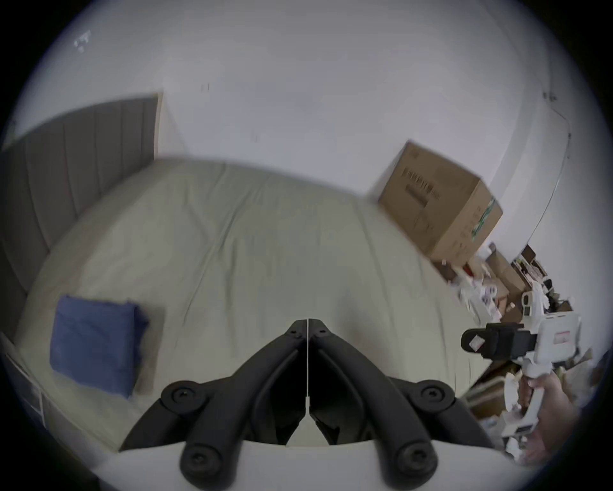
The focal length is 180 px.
Query: From the viewpoint of this shot, is the spot at pixel column 458, row 201 under 30 cm away? Return a boolean.
Result: false
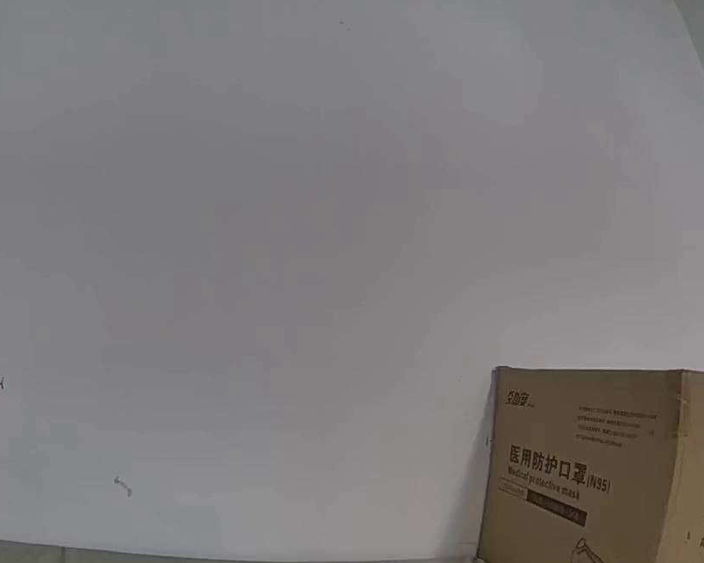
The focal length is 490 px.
Query: From the viewpoint of this shot, is the spot at pixel column 400, row 319 under 87 cm away? Return a boolean.
Result: false
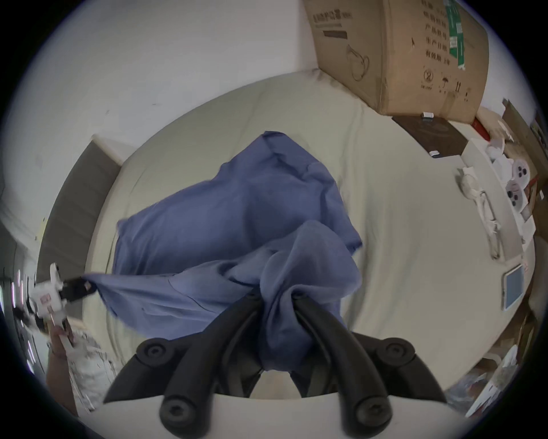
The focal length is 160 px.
Query: From the viewpoint of this shot, is the spot at pixel column 184, row 119 under 40 cm away? Return a boolean.
Result: false
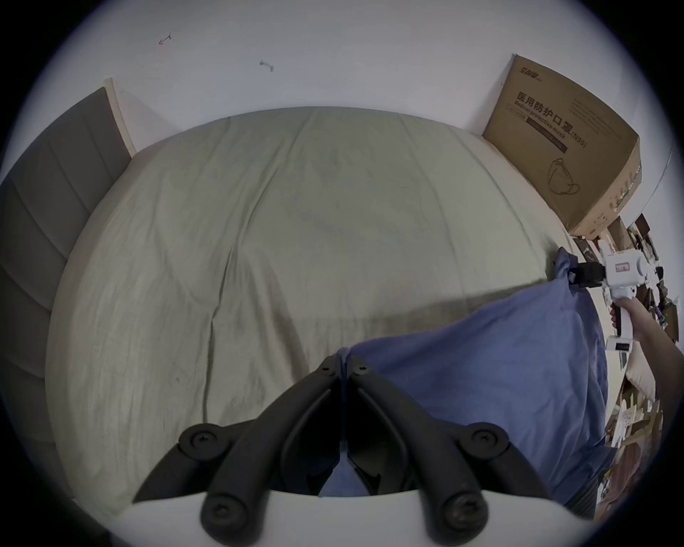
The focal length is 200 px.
Query: From the viewpoint of this shot, is the spot at pixel column 165, row 278 under 34 cm away? Return a boolean.
Result: true
